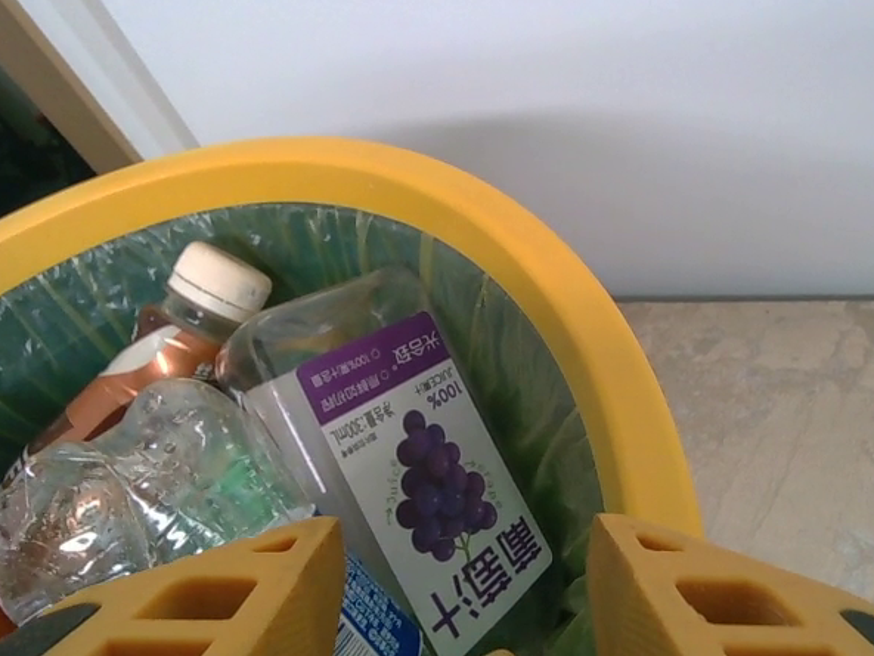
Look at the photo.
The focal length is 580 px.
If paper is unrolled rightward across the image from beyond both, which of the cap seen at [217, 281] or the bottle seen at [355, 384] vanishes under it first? the cap
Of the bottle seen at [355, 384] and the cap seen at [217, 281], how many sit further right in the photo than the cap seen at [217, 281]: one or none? one
